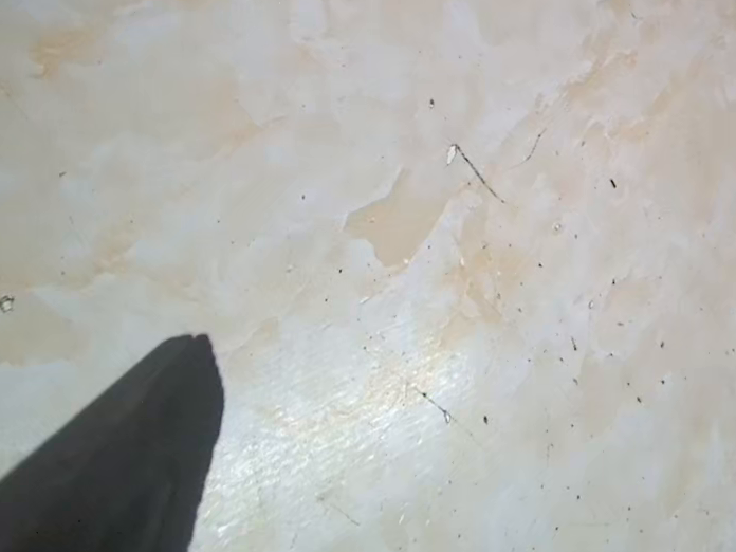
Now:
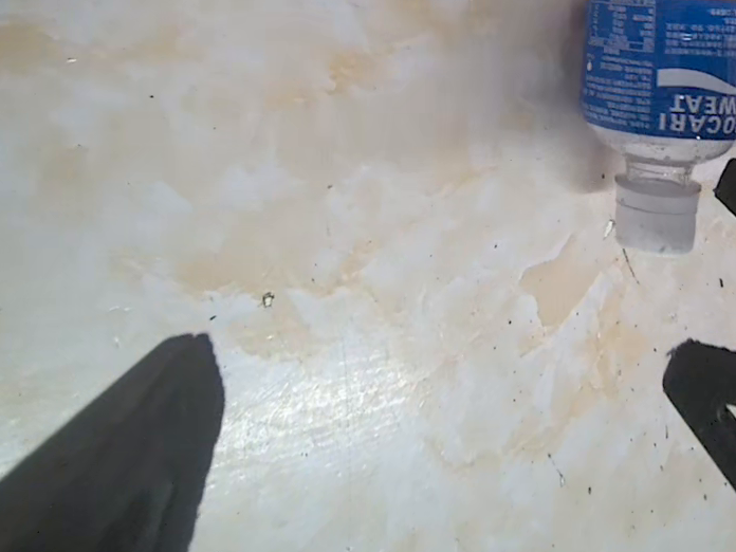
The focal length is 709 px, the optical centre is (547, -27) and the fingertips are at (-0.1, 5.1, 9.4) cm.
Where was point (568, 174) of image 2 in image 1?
[386, 107]
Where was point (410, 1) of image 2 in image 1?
out of view
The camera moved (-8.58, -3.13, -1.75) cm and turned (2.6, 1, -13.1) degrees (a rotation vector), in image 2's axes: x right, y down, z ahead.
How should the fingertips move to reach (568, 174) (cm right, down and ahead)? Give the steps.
Match in image 1: (386, 107)
Lens distortion: small
With the camera's turn undone = (386, 107) rotated by (-2.6, -1, 13.1) degrees = (341, 99)
Shift in x = 341 - 568 = -227 px
Pixels from centre = 341 - 547 = -206 px
Depth = (focal length × move right - pixels from centre × move ahead) / shift = (709 × (-8.58) - (-206) × (-1.75)) / (-227) = (-6083.22 - 360.5) / (-227) = -6443.72 / (-227) = 28.4 cm
Right of the camera ≈ 0.8 cm
Down from the camera ≈ 7.6 cm
Offset = (right, down, depth) - fingertips = (0.8, 7.6, 28.4) - (-0.1, 5.1, 9.4) = (0.9, 2.5, 19.0) cm
Between the fingers? no
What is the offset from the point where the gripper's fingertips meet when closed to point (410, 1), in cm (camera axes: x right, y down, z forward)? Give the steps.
Match in image 1: out of view, so can't triangulate
Estimated depth ≈ 23.4 cm
Right of the camera = (x - centre x) × depth / focal length = (410 - 547) × 23.4 / 709 = -4.5 cm
Down from the camera = (y - centre y) × depth / focal length = (1 - (-27)) × 23.4 / 709 = 0.9 cm
Offset = (right, down, depth) - fingertips = (-4.5, 0.9, 23.4) - (-0.1, 5.1, 9.4) = (-4.4, -4.2, 14.0) cm
Between the fingers? no
